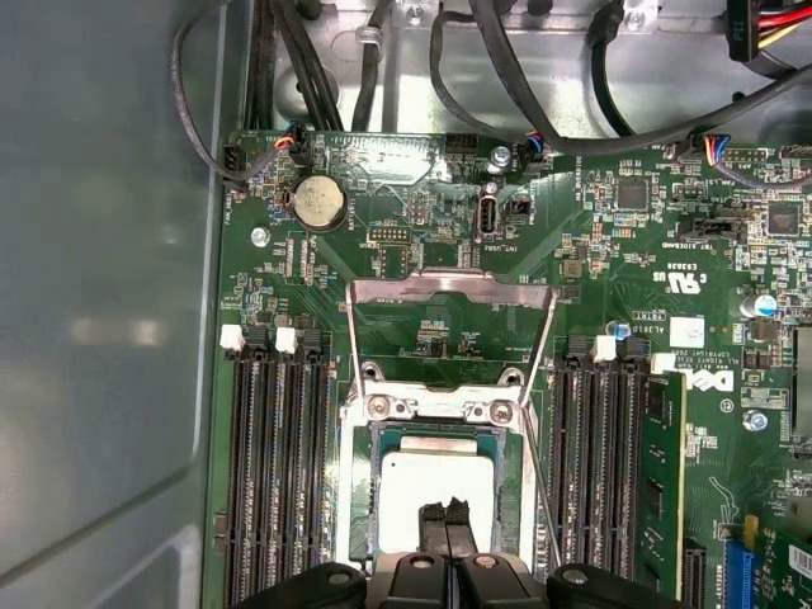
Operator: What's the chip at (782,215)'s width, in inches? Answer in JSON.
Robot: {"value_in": 0.5}
